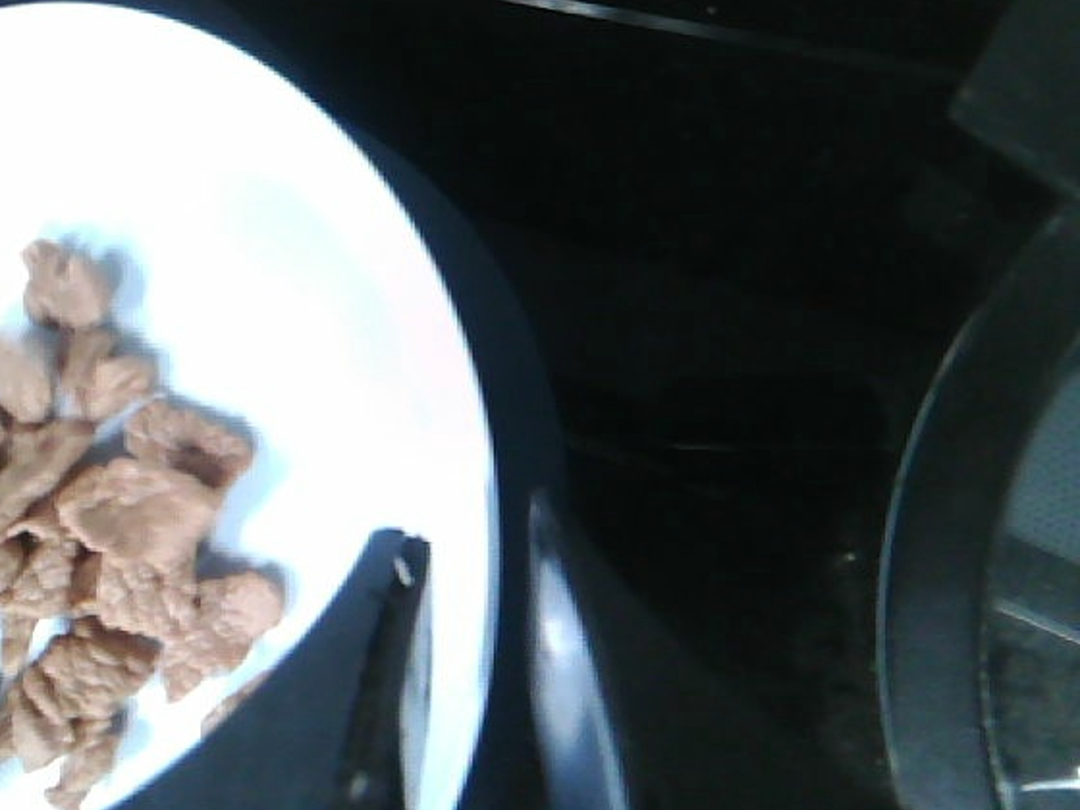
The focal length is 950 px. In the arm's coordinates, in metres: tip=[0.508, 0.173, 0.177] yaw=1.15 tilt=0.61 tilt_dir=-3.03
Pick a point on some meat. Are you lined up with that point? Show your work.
Meat: at (66, 290)
Going straight down, the gripper lands at: (519, 581)
Gap right in the image ≈ -0.090 m
Gap up in the image ≈ 0.050 m
Image right, in the arm's axes = (cos(yaw), sin(yaw)) = (cos(1.15), sin(1.15)) = (0.408, 0.913)
Image up, in the arm's axes = (-sin(yaw), cos(yaw)) = (-0.913, 0.408)
Move = gap right * image right + gap up * image up = -0.090 * (0.408, 0.913) + 0.050 * (-0.913, 0.408) = (-0.082, -0.062) m
New position = tip + move = (0.508, 0.173) + (-0.082, -0.062) = (0.426, 0.111) m
Distance to move = sqrt((-0.082)^2 + (-0.062)^2) = 0.103 m
Lined up (within 0.02 m)? 0.103 >= 0.02, so no
